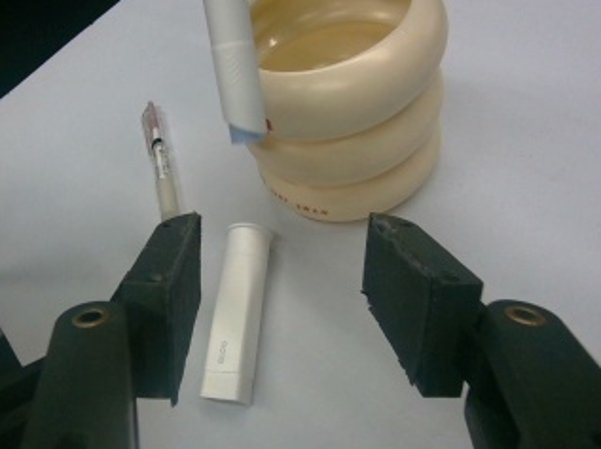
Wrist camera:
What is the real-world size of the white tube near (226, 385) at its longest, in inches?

3.4 in

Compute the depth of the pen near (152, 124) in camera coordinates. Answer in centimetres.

32.6 cm

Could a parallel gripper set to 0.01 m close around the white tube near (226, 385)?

No

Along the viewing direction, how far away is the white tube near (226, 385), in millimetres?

183 mm

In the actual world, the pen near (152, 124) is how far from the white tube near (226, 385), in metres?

0.217 m

